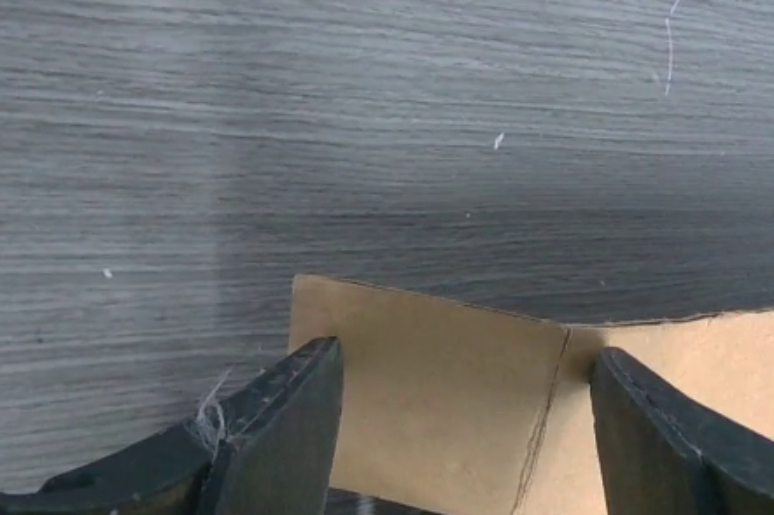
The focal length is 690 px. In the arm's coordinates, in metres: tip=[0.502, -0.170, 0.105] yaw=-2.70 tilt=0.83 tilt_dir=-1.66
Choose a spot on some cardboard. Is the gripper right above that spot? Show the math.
Cardboard: pixel (466, 423)
Spot straight below the gripper: (460, 347)
Error right in the image ~ 0.002 m
Error up in the image ~ -0.017 m
Image right, in the arm's axes = (cos(yaw), sin(yaw)) = (cos(-2.70), sin(-2.70)) = (-0.904, -0.427)
Image up, in the arm's axes = (-sin(yaw), cos(yaw)) = (0.427, -0.904)
Move = error right * image right + error up * image up = 0.002 * (-0.904, -0.427) + (-0.017) * (0.427, -0.904) = (-0.009, 0.015) m
Goal = tip + move = (0.502, -0.170) + (-0.009, 0.015) = (0.493, -0.155) m
Distance to move = sqrt((-0.009)**2 + 0.015**2) = 0.017 m
Lined up (within 0.02 m)? 0.017 < 0.02, so yes
